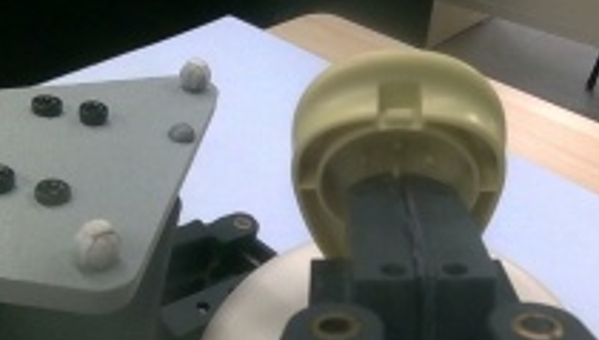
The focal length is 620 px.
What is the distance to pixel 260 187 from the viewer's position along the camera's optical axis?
345 mm

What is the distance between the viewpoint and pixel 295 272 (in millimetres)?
122

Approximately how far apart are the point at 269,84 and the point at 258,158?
0.297 ft

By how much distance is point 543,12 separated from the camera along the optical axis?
4.874 feet

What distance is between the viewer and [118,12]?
798 millimetres

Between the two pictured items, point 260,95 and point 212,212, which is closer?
point 212,212

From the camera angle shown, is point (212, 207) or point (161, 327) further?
point (212, 207)

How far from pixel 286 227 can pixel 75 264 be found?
256 mm

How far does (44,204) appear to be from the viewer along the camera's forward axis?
3.14 inches

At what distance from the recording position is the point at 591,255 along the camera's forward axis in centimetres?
28.5

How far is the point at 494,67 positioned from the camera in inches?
75.01

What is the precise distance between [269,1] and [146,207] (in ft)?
3.058

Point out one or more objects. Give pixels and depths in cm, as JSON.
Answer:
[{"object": "pale yellow round cap", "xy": [400, 124], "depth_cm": 9.6}]

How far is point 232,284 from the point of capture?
0.530ft

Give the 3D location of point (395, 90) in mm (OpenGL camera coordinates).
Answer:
(15, 13, -99)

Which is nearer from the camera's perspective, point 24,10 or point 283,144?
point 283,144

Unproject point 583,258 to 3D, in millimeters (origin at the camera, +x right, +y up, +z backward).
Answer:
(134, -42, -284)

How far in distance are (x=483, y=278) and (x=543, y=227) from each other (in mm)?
252
